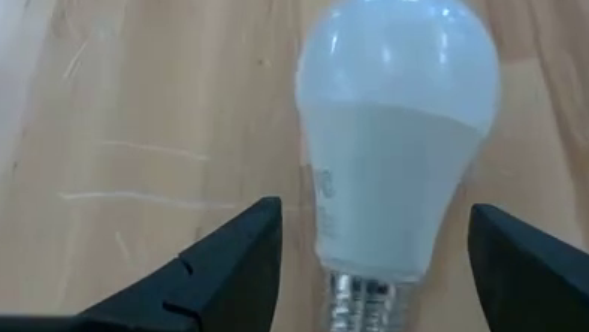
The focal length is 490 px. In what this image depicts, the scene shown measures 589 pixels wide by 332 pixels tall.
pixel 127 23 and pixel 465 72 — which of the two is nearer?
pixel 465 72

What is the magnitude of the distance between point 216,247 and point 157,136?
0.388 feet

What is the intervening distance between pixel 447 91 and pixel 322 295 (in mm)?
73

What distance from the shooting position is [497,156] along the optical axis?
148 millimetres

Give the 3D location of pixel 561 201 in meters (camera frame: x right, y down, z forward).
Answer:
(0.079, 0.010, 0.137)

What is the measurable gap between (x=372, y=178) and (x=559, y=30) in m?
0.097

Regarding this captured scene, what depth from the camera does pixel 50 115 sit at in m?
0.212

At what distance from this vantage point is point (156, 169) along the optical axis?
185mm

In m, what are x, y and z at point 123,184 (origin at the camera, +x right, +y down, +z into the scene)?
(-0.063, 0.007, 0.187)

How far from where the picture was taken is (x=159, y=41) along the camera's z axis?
0.689 feet

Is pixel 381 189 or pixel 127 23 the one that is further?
pixel 127 23

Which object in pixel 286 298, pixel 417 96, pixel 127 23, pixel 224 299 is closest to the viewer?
pixel 224 299

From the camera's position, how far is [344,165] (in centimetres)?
12.0

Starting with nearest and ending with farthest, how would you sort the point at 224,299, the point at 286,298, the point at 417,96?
1. the point at 224,299
2. the point at 417,96
3. the point at 286,298

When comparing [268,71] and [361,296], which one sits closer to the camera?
[361,296]

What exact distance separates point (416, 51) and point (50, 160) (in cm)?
15.7

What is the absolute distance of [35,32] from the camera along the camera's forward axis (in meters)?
0.236

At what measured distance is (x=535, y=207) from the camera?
5.46 inches

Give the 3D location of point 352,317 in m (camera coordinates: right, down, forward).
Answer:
(0.015, 0.039, 0.126)

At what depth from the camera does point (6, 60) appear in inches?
9.18

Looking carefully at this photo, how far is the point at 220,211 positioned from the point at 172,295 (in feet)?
0.341

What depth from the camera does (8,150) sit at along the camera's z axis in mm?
211

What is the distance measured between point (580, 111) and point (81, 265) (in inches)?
6.94
